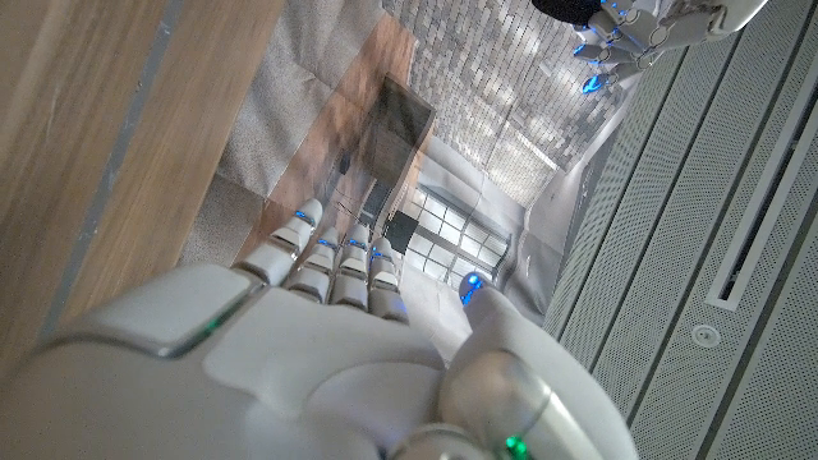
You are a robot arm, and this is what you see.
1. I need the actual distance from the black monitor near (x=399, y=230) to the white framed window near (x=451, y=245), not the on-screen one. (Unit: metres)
approx. 0.133 meters
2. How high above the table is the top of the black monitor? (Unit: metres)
approx. 0.357 meters
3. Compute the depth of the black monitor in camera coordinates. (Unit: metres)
approx. 0.604 meters
